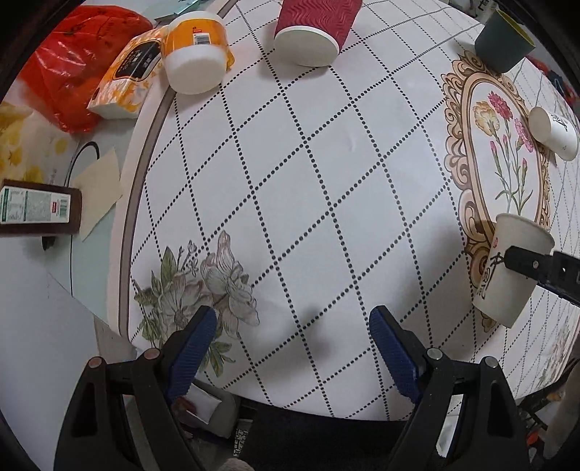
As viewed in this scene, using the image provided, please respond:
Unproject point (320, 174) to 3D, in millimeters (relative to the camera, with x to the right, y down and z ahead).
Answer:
(26, -62, 185)

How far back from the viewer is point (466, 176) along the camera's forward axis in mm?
165

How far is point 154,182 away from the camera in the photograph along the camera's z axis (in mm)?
207

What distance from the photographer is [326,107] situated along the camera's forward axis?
18.1 centimetres

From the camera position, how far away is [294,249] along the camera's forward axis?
0.19 metres

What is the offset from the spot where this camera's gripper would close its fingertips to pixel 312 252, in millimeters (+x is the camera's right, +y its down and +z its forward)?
(18, -29, 58)

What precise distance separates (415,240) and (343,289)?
7.9cm

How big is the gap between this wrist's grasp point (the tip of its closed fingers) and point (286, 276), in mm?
62

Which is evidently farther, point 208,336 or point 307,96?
point 307,96

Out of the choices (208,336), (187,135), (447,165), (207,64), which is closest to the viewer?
(208,336)

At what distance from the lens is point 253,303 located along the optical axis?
0.20 metres

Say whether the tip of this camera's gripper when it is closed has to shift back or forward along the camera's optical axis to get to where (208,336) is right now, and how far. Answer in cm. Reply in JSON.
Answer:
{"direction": "back", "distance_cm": 3.1}

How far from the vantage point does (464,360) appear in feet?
0.56

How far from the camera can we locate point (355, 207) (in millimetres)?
182

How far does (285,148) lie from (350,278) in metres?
0.13

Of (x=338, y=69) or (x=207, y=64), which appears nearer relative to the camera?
(x=207, y=64)

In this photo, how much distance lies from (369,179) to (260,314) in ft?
0.51

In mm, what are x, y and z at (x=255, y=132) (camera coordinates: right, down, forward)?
(-34, -108, 191)

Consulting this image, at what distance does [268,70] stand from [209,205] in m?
0.16

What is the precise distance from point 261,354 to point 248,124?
8.84 inches

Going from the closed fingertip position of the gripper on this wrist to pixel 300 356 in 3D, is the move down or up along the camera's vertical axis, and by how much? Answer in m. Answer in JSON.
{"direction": "down", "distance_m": 0.069}

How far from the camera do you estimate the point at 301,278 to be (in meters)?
0.19

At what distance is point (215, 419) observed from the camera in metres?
0.52

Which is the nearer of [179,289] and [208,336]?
[208,336]

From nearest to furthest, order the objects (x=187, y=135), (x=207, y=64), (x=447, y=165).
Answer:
(x=207, y=64) < (x=447, y=165) < (x=187, y=135)

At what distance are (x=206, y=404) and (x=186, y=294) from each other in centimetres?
55.7

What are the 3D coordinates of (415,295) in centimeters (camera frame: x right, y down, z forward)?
(11.4, 4.5, 17.8)
